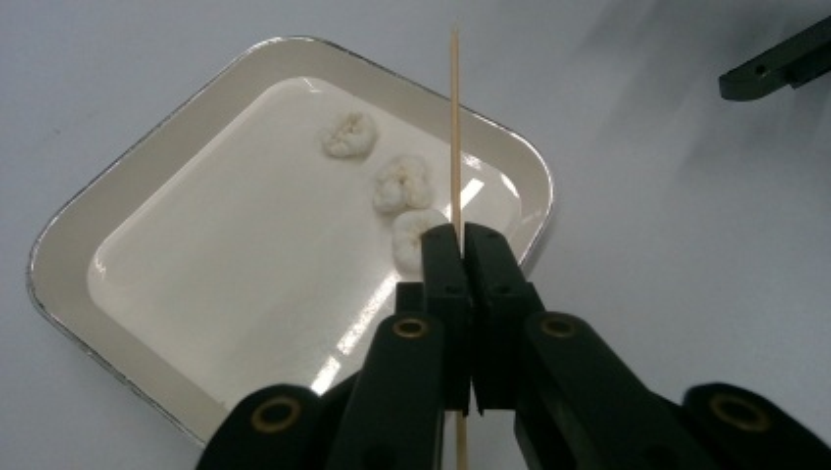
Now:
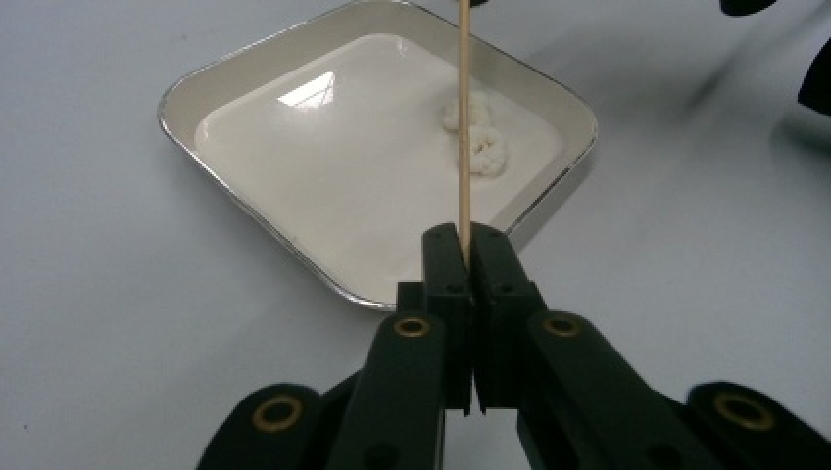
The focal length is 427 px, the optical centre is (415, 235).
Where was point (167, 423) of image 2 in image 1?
out of view
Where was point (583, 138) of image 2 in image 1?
[541, 199]
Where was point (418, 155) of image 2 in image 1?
[352, 252]
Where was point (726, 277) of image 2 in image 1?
[715, 349]
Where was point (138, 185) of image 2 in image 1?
[32, 358]
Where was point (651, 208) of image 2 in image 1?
[627, 269]
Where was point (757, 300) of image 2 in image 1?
[751, 375]
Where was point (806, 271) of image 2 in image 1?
[805, 323]
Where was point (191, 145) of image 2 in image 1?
[85, 295]
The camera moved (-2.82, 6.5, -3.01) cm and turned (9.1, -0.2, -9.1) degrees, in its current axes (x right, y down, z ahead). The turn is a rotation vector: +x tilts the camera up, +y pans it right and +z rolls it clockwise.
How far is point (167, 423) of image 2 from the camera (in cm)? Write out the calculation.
Same point in image 1: out of view, so can't triangulate
Depth by eye ≈ 12.4 cm
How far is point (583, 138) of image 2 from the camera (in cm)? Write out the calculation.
Same point in image 1: (541, 199)
Lens distortion: small
Without the rotation = (541, 199) rotated by (-9.1, 0.2, 9.1) degrees = (542, 287)
Shift in y = 287 - 138 = 149 px
Pixels from centre = 287 - 235 = 52 px
Depth = (focal length · move down - pixels from centre · move ahead) / shift = (427 · 6.5 - 52 · (-3.01)) / 149 = (2775.5 - (-156.52)) / 149 = 2932.02 / 149 = 19.7 cm
